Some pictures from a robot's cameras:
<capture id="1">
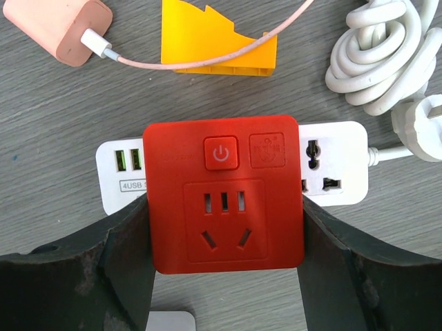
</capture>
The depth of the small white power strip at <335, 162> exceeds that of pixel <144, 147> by 5.3cm.
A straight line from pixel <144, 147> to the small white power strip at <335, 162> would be 10.8cm long.
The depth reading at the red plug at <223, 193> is 11.4cm.
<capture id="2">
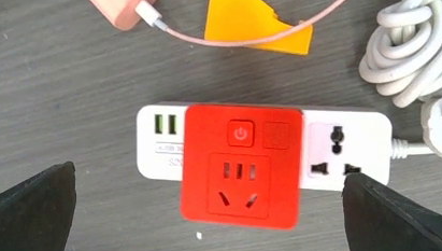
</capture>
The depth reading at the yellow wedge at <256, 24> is 28.0cm.
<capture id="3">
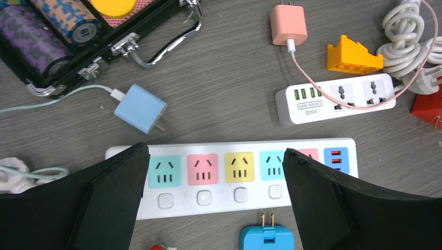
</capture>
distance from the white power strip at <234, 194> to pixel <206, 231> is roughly 6.5cm
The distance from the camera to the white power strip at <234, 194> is 25.3cm.
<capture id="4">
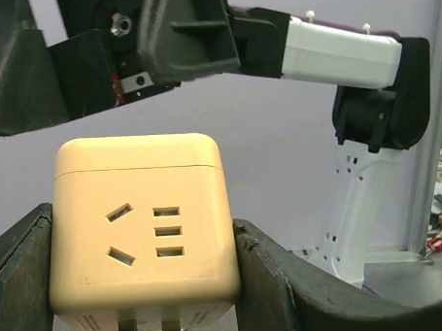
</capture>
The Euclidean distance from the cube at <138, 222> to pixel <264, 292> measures 4.3cm.
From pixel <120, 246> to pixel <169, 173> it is 2.9cm.
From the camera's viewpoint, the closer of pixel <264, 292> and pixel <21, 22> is pixel <264, 292>.
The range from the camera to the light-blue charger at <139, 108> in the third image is 24.8cm.
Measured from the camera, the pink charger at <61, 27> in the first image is 16.9cm away.
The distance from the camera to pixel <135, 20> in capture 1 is 19.6cm.
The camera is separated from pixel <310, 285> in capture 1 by 10.9cm.
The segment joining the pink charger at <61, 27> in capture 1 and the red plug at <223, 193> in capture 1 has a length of 13.7cm.
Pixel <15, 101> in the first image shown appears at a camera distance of 21.1cm.
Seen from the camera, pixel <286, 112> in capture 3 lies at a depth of 28.1cm.
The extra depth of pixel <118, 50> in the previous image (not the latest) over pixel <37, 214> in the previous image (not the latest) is 18.4cm.
